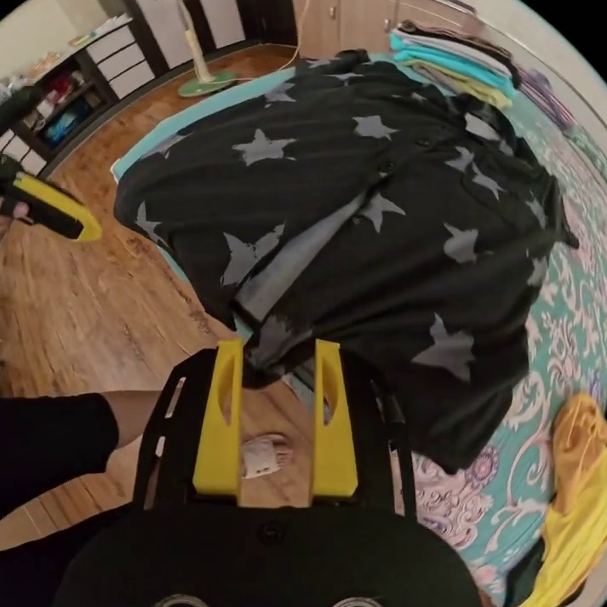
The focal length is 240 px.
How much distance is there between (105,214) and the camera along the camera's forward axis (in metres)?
1.06

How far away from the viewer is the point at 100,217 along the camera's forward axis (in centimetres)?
105.6

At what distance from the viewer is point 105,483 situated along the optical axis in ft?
2.15

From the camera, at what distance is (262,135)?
1.044 ft

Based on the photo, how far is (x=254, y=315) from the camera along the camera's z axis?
0.783 ft

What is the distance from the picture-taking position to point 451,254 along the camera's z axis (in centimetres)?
25.7

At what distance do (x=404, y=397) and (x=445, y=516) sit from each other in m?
0.18

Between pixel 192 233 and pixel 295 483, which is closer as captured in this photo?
pixel 192 233

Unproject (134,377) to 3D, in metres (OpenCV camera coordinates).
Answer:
(-0.713, 0.293, 0.809)

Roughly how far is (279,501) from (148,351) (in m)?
0.82

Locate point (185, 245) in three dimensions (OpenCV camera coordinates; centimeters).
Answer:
(-14.1, -7.5, 26.5)

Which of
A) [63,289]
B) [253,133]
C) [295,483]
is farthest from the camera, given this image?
[63,289]

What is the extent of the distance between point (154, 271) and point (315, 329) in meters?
1.01

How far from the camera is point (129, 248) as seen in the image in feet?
3.24

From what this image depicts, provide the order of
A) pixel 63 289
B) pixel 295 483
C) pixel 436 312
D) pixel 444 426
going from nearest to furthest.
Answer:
pixel 444 426
pixel 436 312
pixel 295 483
pixel 63 289

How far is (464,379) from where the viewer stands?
19.4 centimetres

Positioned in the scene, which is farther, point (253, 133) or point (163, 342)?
point (163, 342)

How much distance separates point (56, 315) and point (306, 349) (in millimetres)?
1524

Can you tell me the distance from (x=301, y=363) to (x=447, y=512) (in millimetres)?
253

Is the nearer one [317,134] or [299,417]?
[317,134]

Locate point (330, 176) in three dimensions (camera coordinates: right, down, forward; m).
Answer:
(0.037, -0.160, 0.284)

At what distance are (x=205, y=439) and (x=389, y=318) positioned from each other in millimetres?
198

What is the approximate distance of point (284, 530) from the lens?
0.04m
